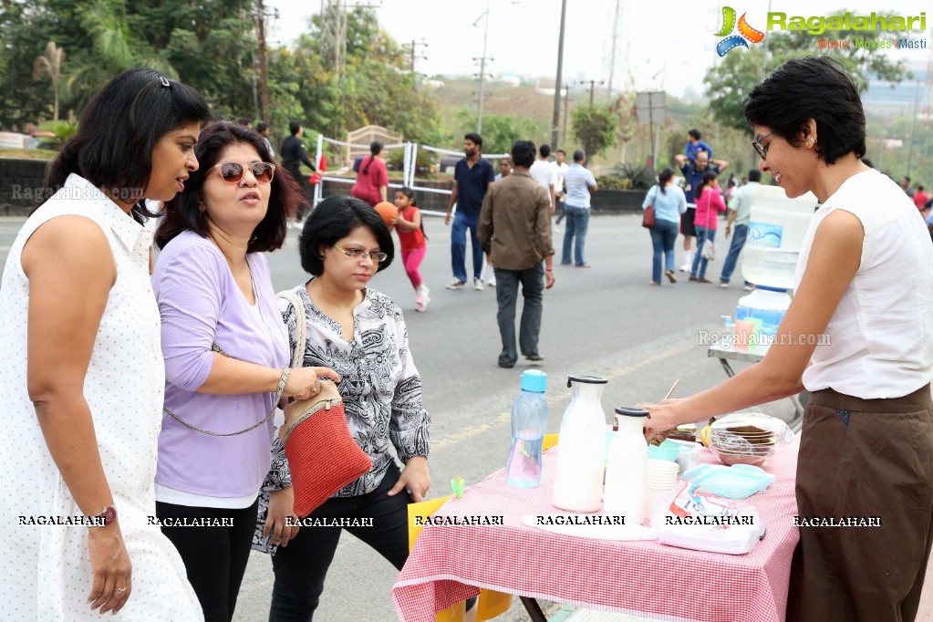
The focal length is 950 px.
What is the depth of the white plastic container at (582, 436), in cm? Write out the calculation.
Opposite edges: (588, 375), (575, 512)
True size ≈ 36.2 cm
Apparent size = sqrt((588 - 575)^2 + (512 - 375)^2) = 138 px
Distance = focal length * true size / apparent size = 950 * 36.2 / 138 = 249.2 cm
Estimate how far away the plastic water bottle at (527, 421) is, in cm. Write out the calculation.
Opposite edges: (534, 369), (523, 487)
True size ≈ 34.1 cm
Apparent size = sqrt((534 - 523)^2 + (487 - 369)^2) = 119 px
Distance = focal length * true size / apparent size = 950 * 34.1 / 119 = 272.2 cm
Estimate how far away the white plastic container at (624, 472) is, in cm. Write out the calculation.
Opposite edges: (635, 407), (627, 523)
True size ≈ 29.9 cm
Apparent size = sqrt((635 - 627)^2 + (523 - 407)^2) = 116 px
Distance = focal length * true size / apparent size = 950 * 29.9 / 116 = 244.9 cm
